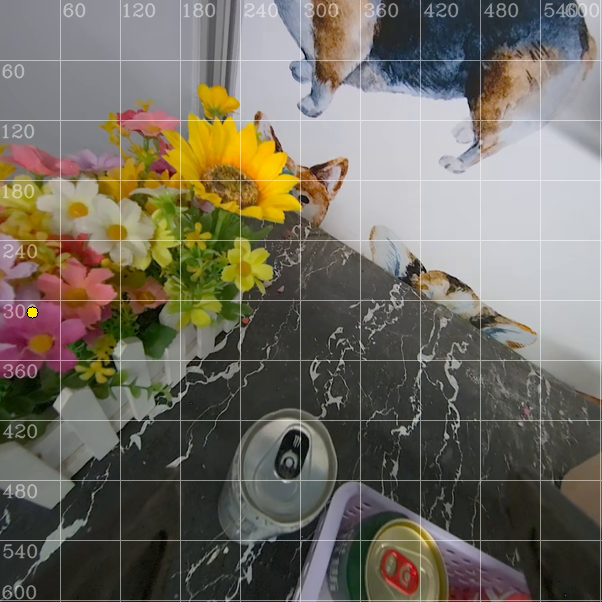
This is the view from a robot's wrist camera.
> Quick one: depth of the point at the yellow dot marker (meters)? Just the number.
0.143
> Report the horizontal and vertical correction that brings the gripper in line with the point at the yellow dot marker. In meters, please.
0.135 to the left, then 0.017 up
